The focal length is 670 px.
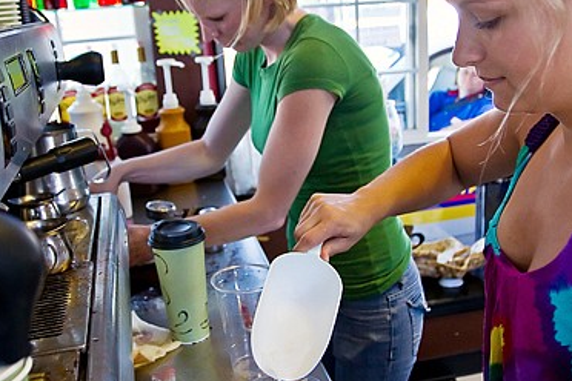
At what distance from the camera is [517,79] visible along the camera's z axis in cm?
80

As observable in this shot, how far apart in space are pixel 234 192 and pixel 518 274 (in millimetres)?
2077

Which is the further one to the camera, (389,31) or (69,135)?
(389,31)

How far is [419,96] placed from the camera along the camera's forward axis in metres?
3.60

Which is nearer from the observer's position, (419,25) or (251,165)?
(251,165)

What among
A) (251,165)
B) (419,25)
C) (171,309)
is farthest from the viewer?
(419,25)

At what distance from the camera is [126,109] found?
9.26 ft

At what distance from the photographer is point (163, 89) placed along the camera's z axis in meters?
3.09

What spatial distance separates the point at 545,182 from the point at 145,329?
31.7 inches

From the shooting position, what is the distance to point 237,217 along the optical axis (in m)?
1.57

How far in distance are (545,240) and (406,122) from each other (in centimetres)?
285

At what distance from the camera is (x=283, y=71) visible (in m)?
1.55

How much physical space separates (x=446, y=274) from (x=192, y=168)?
1472mm

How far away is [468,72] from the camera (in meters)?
3.69

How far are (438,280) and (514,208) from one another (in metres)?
2.19

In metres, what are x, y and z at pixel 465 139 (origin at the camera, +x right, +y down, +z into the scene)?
(0.35, -0.10, 1.32)

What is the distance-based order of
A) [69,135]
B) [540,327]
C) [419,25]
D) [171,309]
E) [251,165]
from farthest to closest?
[419,25]
[251,165]
[69,135]
[171,309]
[540,327]

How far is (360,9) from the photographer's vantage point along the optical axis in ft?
11.5

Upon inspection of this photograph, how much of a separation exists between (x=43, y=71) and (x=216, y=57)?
198 cm

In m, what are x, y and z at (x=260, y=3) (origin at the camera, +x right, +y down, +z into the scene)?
(-0.06, -0.43, 1.57)

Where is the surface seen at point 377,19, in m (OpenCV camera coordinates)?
(0.48, -0.89, 3.53)

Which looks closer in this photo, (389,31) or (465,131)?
(465,131)

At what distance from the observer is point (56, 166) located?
111cm
